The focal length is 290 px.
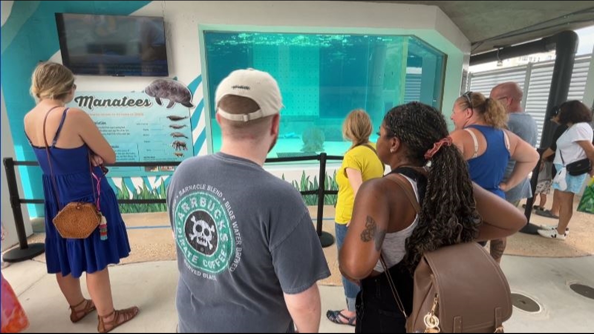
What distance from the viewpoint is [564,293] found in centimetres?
239

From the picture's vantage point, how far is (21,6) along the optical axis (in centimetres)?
322

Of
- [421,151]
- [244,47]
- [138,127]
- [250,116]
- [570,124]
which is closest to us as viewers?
[250,116]

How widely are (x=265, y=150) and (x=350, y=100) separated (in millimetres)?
5209

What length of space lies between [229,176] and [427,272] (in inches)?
27.2

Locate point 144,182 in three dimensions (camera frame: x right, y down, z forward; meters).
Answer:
(-2.07, 0.21, 3.99)

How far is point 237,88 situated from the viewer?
2.65ft

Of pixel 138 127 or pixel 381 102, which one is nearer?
pixel 138 127

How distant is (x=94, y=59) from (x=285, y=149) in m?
3.43

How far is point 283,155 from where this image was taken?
562 centimetres

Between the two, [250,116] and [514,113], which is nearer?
[250,116]

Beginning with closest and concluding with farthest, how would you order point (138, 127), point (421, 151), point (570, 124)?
point (421, 151)
point (570, 124)
point (138, 127)

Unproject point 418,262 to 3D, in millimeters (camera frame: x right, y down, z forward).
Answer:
(420, 332, 1021)

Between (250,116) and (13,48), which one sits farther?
(13,48)

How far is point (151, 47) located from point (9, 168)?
1828 millimetres

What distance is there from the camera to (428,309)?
94 centimetres

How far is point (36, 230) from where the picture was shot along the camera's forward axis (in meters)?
3.46

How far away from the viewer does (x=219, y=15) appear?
353 cm

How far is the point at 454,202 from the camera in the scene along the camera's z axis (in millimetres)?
1000

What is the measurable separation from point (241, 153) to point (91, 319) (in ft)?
6.42

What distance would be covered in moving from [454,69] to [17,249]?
6786mm

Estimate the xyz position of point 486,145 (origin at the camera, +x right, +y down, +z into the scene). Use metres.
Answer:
(1.13, -0.13, 1.76)

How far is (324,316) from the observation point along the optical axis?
6.81 ft
